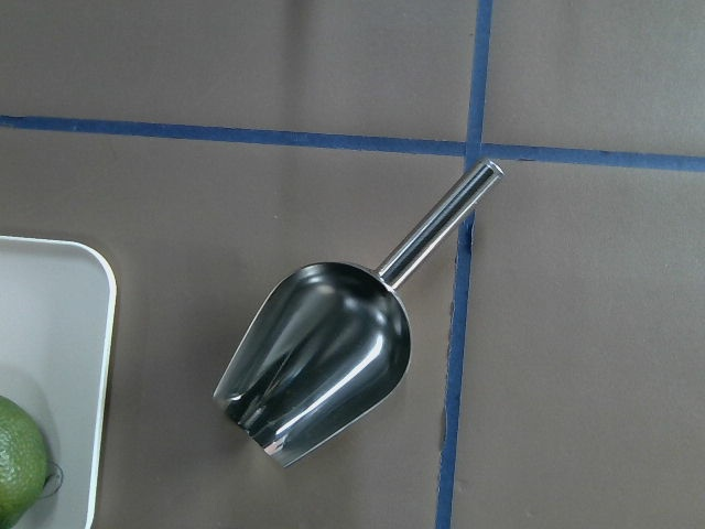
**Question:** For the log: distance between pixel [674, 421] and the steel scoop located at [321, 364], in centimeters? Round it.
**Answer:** 24 cm.

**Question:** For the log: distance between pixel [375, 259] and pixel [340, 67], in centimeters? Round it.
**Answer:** 14 cm.

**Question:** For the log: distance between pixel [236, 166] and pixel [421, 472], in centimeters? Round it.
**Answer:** 25 cm.

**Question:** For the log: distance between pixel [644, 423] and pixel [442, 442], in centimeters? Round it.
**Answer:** 14 cm.

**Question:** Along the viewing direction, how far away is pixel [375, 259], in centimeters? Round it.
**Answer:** 36 cm.

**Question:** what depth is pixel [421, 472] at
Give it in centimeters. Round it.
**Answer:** 35 cm.

